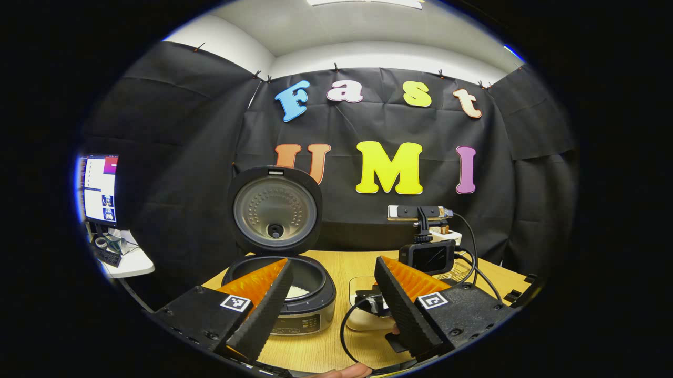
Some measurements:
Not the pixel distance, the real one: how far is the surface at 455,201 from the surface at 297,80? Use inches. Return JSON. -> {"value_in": 54}
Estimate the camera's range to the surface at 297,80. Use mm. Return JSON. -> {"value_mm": 950}
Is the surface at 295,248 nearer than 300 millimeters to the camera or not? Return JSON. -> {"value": false}
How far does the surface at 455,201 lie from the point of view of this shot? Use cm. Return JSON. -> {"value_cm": 72}
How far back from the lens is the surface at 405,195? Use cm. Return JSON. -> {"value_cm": 78}
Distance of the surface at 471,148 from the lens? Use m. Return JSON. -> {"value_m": 0.69}
